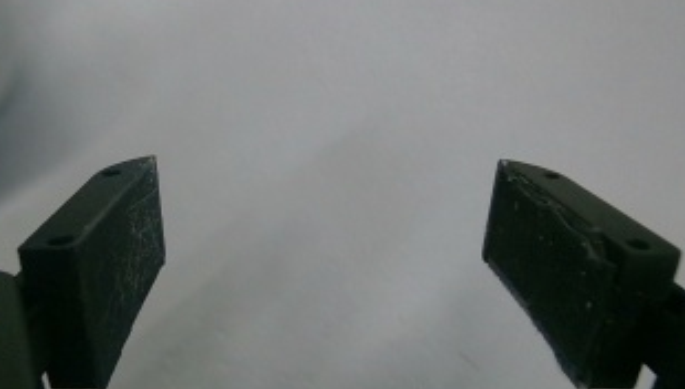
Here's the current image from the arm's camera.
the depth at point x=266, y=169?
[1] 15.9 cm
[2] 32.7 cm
1
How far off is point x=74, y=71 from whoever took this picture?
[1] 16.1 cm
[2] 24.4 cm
1
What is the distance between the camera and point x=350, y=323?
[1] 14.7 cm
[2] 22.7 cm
1
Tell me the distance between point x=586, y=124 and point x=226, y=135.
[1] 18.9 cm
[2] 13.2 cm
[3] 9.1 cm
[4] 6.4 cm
2
